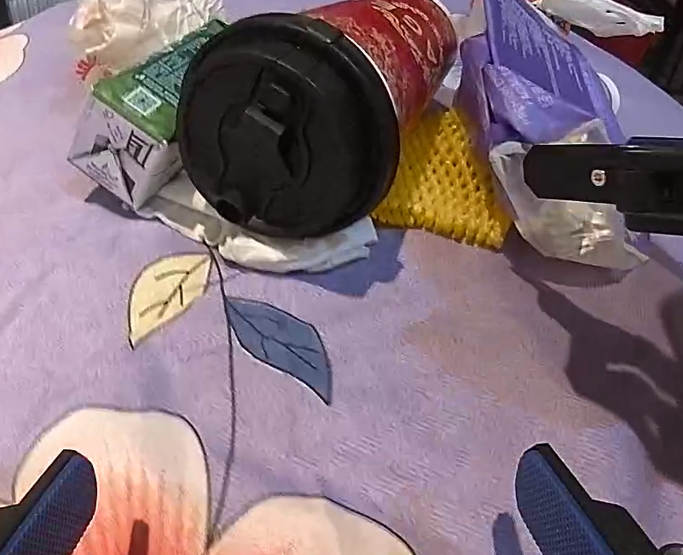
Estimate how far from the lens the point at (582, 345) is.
Depth: 7.6 inches.
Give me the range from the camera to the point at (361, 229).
Roughly 8.7 inches from the viewpoint.
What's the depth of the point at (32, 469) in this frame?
Maybe 5.3 inches.
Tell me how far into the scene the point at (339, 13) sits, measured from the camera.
Close to 7.3 inches.
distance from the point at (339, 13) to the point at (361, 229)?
That's roughly 3.6 inches.
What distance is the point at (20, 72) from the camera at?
Maybe 11.8 inches.
